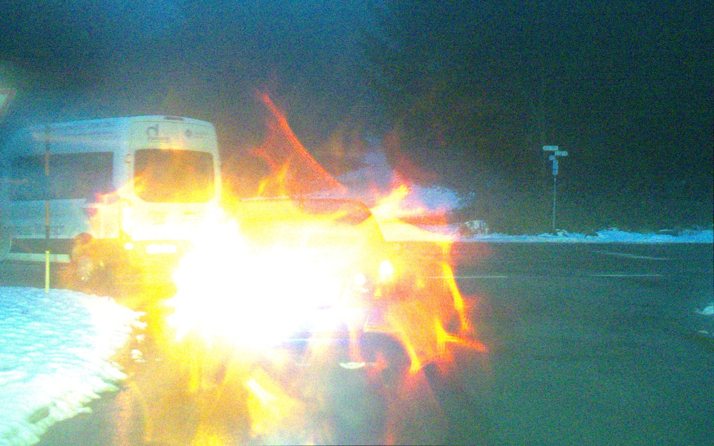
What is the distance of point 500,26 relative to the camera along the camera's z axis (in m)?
51.8

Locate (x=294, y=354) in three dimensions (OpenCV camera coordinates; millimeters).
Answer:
(-448, 1003, 9466)

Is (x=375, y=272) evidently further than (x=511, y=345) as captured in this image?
No

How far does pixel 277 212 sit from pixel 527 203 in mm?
32378

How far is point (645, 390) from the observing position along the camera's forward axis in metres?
10.3

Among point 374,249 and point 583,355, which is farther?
point 583,355

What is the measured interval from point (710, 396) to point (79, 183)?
10122 millimetres

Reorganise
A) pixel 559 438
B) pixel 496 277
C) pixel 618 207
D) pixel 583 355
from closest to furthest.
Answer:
1. pixel 559 438
2. pixel 583 355
3. pixel 496 277
4. pixel 618 207

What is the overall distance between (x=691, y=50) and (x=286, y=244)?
41.5 m

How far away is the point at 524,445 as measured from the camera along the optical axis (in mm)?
7963

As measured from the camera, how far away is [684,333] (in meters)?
14.1

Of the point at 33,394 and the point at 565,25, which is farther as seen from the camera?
the point at 565,25

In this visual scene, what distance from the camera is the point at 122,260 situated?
19503mm

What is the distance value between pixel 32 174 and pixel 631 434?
37.1ft

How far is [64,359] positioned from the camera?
10.5 metres

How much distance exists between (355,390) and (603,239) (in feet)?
92.0

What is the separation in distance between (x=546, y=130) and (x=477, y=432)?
43.2m

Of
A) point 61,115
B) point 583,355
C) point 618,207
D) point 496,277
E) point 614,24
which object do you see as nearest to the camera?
point 583,355

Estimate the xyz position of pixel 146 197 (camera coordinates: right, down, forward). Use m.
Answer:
(-3.13, -0.31, 19.15)

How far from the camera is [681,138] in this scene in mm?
50523

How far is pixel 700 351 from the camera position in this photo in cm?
1305

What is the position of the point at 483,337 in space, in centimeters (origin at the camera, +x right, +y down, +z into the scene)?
(144, 131, 1418)

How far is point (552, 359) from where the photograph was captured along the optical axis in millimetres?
11967
